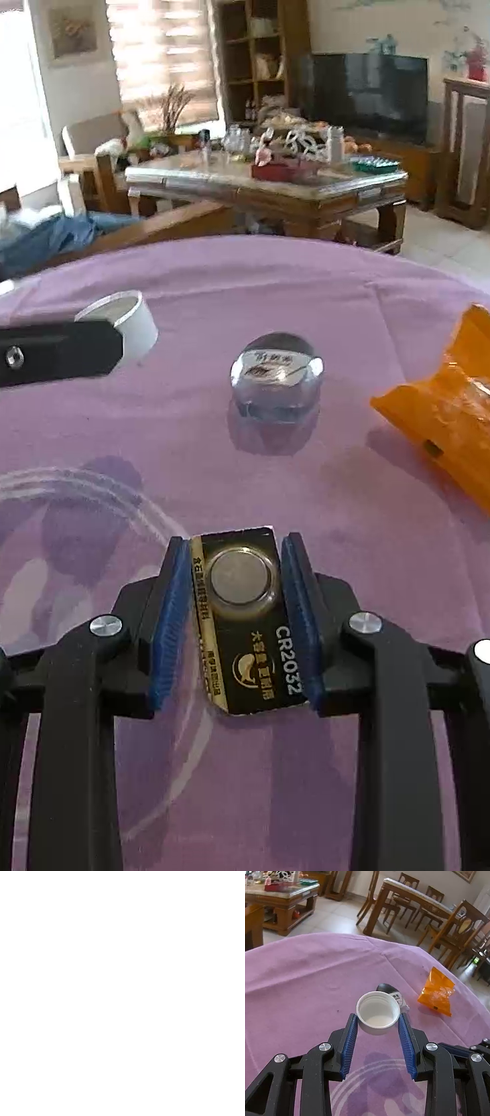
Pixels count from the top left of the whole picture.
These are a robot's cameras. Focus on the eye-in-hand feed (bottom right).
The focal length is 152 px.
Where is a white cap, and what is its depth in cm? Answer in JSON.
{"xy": [378, 1011], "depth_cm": 12.6}
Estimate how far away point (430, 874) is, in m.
2.339
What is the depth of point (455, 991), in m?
0.298
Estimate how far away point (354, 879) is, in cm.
256.3
